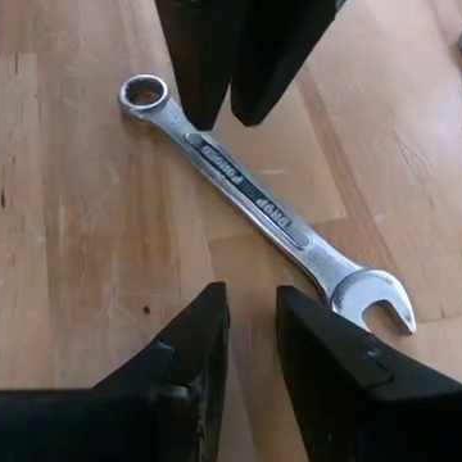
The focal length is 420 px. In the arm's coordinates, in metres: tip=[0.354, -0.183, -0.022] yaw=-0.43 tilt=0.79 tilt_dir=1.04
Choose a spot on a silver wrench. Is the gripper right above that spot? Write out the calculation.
Silver wrench: pixel (257, 207)
Going straight down, the gripper lands at: (253, 306)
Error right in the picture ~ 0.000 m
Error up in the picture ~ 0.025 m
Picture right, in the arm's axes = (cos(yaw), sin(yaw)) = (cos(-0.43), sin(-0.43)) = (0.909, -0.417)
Picture up, in the arm's axes = (-sin(yaw), cos(yaw)) = (0.417, 0.909)
Move = error right * picture right + error up * picture up = 0.000 * (0.909, -0.417) + 0.025 * (0.417, 0.909) = (0.010, 0.023) m
Goal = tip + move = (0.354, -0.183) + (0.010, 0.023) = (0.364, -0.160) m
Distance to move = sqrt(0.010**2 + 0.023**2) = 0.025 m
Lined up (within 0.02 m)? 0.025 >= 0.02, so no
